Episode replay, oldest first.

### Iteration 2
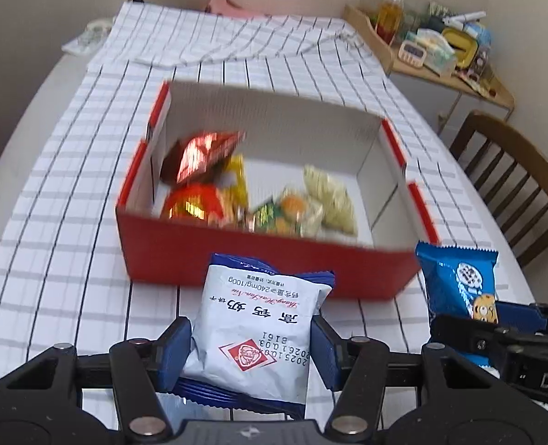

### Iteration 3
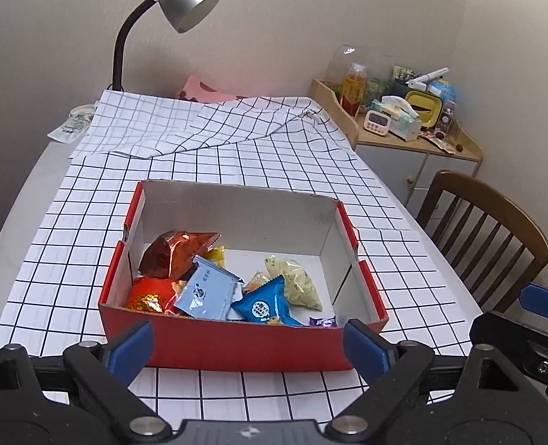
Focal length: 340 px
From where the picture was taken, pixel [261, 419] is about 32 centimeters away.
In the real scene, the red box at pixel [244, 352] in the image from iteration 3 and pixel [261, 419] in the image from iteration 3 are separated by 8 centimeters, point to point.
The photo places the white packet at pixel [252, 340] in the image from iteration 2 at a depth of 14 centimeters.
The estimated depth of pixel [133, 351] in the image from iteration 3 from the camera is 11 centimeters.
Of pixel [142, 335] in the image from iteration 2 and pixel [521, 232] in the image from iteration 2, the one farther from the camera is pixel [521, 232] in the image from iteration 2.
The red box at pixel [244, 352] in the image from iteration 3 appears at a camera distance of 32 centimeters.
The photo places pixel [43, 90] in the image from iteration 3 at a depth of 85 centimeters.
